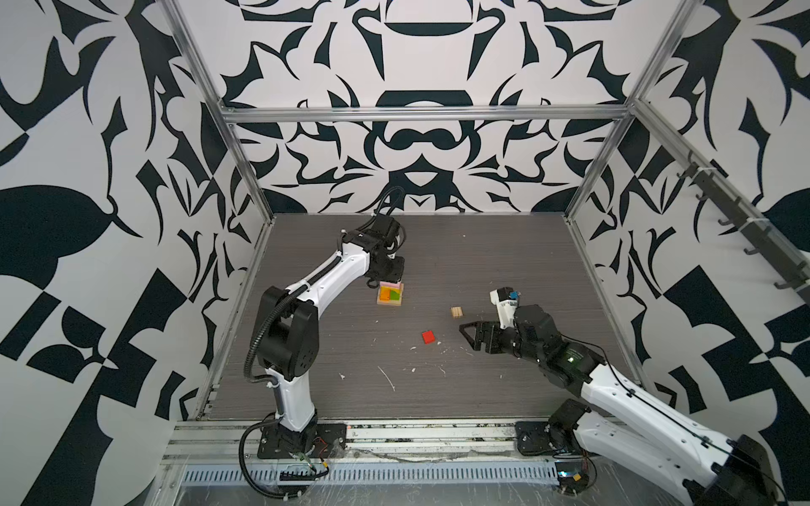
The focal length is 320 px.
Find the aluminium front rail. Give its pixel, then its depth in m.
(394, 453), 0.745 m
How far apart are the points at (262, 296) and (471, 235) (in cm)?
85.6
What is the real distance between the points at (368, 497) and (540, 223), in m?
1.034
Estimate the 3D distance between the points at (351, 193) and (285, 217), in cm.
28.7
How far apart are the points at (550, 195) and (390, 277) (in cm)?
76.7
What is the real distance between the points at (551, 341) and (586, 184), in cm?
77.1
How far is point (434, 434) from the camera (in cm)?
76.6
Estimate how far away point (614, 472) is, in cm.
71.2
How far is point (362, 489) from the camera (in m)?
0.696
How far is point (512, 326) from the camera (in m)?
0.732
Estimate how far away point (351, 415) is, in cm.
79.6
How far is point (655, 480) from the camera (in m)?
0.518
